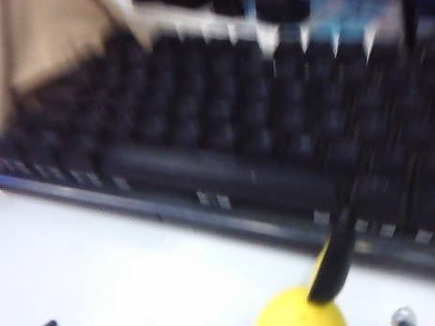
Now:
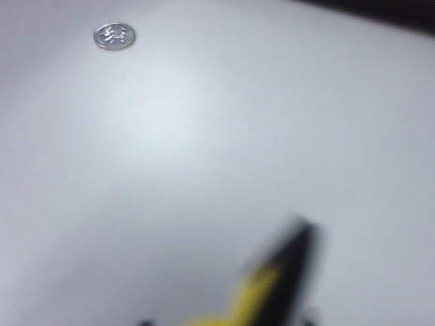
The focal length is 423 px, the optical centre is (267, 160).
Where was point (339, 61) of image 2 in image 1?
out of view
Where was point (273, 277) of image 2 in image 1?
moved
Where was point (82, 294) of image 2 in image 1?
out of view
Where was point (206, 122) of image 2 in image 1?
out of view
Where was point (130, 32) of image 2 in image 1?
out of view
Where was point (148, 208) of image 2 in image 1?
out of view
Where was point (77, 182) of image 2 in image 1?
out of view
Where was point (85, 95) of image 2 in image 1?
out of view
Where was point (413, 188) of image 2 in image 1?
out of view
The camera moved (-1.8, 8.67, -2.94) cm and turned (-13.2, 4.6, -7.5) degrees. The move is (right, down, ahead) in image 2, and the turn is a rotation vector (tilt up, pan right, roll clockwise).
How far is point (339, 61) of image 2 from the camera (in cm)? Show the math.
Match in image 1: out of view, so can't triangulate
Depth ≈ 19.9 cm
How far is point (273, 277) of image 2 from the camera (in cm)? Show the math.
Match in image 1: it moved, so can't triangulate
Depth ≈ 7.8 cm
